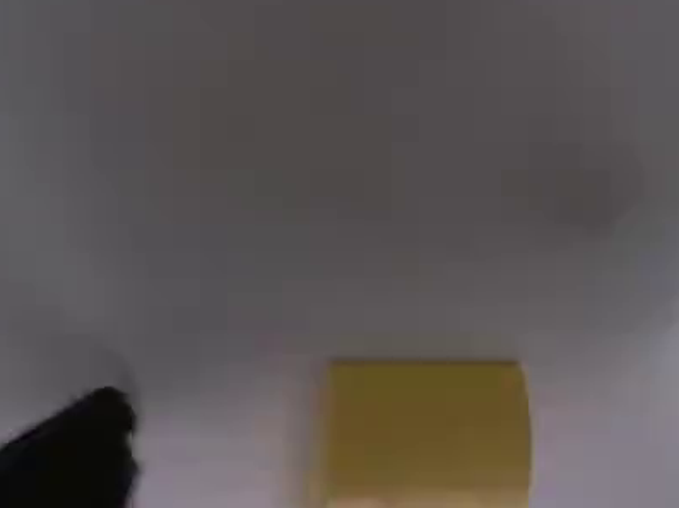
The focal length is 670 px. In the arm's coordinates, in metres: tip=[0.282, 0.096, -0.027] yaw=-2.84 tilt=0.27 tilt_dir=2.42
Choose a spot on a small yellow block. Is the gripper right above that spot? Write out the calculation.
Small yellow block: at (423, 452)
Spot straight below the gripper: (417, 368)
Error right in the image ≈ 0.000 m
Error up in the image ≈ -0.008 m
Image right, in the arm's axes = (cos(yaw), sin(yaw)) = (cos(-2.84), sin(-2.84)) = (-0.955, -0.297)
Image up, in the arm's axes = (-sin(yaw), cos(yaw)) = (0.297, -0.955)
Move = error right × image right + error up × image up = 0.000 × (-0.955, -0.297) + (-0.008) × (0.297, -0.955) = (-0.002, 0.008) m
New position = tip + move = (0.282, 0.096) + (-0.002, 0.008) = (0.280, 0.104) m
Distance to move = √((-0.002)² + 0.008²) = 0.008 m
Lined up (within 0.02 m)? 0.008 < 0.02, so yes
